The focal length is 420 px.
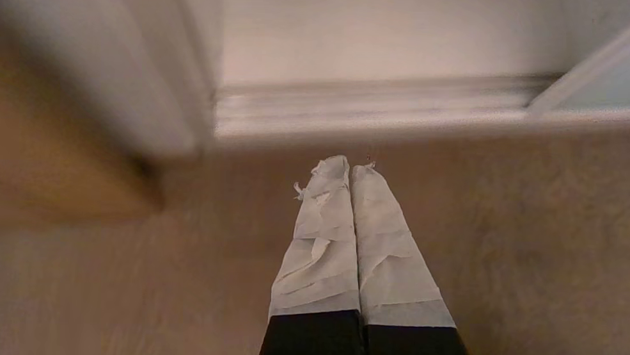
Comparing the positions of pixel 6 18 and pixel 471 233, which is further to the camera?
pixel 471 233

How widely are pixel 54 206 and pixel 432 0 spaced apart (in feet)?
2.832

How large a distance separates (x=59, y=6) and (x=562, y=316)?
38.56 inches

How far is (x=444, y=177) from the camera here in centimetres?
90.3

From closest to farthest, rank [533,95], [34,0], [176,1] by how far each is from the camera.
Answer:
[34,0] → [176,1] → [533,95]

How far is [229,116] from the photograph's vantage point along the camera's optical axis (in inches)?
32.60

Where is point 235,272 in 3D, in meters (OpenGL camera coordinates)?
(-0.157, -0.187, -0.803)

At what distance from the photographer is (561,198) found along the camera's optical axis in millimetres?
912

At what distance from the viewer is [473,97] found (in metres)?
0.883

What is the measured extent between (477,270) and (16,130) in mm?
805

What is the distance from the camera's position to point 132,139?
0.732m

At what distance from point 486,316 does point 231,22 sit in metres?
0.801

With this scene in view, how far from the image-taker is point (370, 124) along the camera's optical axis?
0.852m

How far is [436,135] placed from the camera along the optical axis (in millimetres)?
922

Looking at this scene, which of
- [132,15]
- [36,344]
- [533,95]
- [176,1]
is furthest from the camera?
[533,95]

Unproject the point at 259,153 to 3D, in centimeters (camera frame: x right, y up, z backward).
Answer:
(-11.9, 5.0, -88.2)

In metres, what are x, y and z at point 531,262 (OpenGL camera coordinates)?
(0.450, -0.177, -0.862)

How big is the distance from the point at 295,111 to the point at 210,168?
0.698ft

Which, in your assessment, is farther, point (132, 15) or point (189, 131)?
point (189, 131)

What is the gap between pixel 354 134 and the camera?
0.879 meters

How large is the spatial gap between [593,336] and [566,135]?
1.436ft

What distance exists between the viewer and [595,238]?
89.0 centimetres

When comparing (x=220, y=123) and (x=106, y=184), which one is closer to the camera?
(x=106, y=184)
